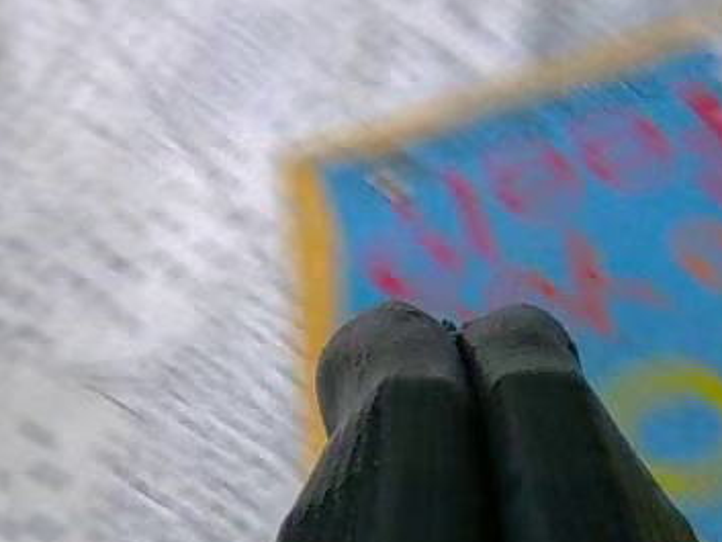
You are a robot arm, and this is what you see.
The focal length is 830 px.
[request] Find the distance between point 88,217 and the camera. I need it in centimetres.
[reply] 31 cm, roughly.
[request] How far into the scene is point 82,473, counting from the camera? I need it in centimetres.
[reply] About 22 cm from the camera.
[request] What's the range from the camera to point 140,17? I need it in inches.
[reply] Looks like 16 in.
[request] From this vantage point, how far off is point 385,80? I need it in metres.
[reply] Estimated at 0.30 m.
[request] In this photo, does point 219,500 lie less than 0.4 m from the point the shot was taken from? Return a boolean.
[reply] true
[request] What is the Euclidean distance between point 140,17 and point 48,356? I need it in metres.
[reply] Looks like 0.22 m.
